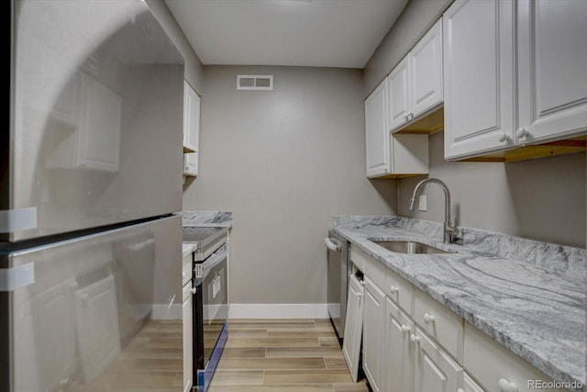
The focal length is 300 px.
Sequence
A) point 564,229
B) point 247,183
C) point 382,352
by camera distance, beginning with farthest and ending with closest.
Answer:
point 247,183, point 382,352, point 564,229

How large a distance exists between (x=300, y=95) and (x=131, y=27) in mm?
2470

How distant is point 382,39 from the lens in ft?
8.15

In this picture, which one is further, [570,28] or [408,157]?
[408,157]

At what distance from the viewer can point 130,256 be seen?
0.66 m

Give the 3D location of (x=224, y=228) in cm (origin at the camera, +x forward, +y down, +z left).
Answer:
(254, 27, 59)

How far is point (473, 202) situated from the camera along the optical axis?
5.71 ft

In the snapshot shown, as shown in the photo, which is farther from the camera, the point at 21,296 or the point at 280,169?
the point at 280,169

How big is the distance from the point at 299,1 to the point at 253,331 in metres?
2.64

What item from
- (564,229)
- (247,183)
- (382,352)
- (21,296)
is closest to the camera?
(21,296)

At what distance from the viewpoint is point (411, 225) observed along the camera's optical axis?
2590 mm

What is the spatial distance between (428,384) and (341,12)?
2.27 metres

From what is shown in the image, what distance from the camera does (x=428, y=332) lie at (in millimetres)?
1057

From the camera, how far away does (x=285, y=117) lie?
3010mm

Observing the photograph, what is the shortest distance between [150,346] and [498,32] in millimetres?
1549

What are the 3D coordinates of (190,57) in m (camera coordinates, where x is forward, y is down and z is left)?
(2.57, -1.19, 0.89)

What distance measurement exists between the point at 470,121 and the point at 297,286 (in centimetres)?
223

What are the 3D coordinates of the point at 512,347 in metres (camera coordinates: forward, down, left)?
(0.63, 0.32, -0.46)

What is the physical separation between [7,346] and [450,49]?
1.79 m

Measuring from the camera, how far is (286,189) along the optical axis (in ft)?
9.88

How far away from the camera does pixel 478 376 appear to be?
30.8 inches

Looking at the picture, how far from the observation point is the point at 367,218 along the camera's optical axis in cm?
298

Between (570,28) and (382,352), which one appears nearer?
(570,28)
